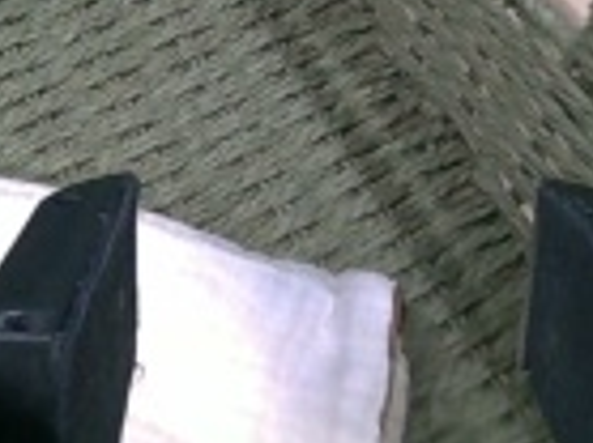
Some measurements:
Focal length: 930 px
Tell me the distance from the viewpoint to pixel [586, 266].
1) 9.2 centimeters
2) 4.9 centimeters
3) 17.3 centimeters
1)
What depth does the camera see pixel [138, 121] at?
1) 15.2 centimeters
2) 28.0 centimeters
2)
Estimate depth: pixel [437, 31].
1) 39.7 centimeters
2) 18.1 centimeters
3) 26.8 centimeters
3)
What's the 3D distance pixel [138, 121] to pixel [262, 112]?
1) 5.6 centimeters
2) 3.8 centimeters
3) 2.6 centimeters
2)
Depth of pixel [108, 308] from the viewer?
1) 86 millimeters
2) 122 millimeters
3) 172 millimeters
1)
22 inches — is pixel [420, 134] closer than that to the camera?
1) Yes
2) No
1)
